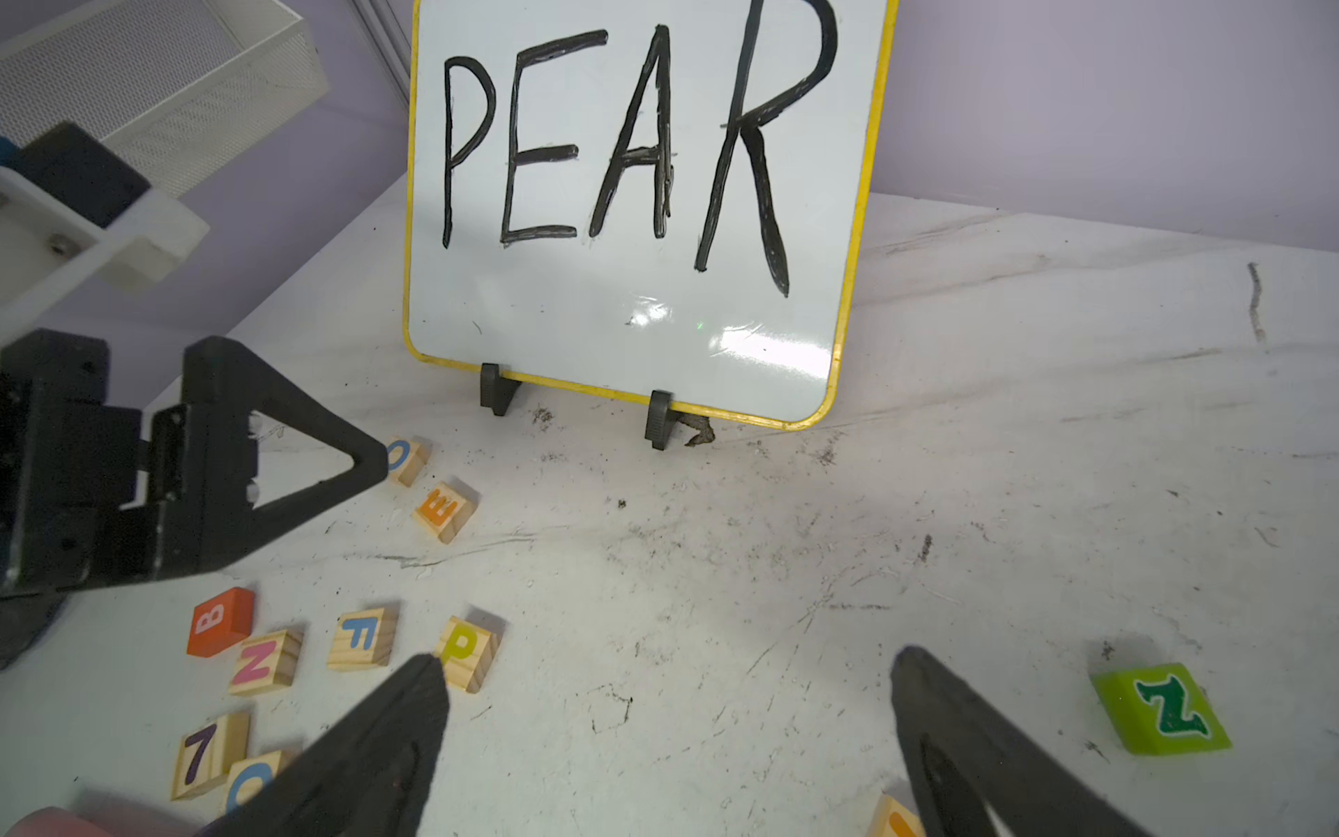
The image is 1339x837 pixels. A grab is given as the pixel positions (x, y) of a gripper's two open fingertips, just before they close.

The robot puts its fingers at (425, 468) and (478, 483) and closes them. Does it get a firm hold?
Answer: No

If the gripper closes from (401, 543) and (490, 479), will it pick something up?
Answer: Yes

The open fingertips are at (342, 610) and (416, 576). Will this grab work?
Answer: No

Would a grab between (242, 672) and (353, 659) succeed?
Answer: No

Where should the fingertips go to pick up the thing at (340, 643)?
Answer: [[347, 707], [388, 587]]

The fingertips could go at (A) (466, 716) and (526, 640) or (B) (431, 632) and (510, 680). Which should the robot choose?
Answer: B

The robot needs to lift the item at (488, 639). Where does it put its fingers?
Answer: [[429, 635], [513, 674]]

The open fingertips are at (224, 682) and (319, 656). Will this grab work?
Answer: Yes

